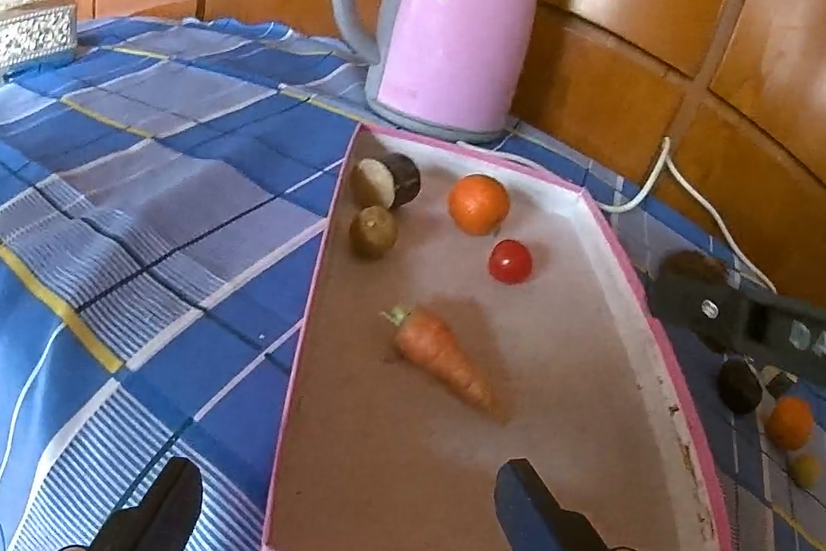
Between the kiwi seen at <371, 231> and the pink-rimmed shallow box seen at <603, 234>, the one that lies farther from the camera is the pink-rimmed shallow box.
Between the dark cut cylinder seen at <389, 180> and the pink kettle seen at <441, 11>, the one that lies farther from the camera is the pink kettle.
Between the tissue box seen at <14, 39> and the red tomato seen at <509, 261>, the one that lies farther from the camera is the tissue box.
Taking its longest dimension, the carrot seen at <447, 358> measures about 5 cm.
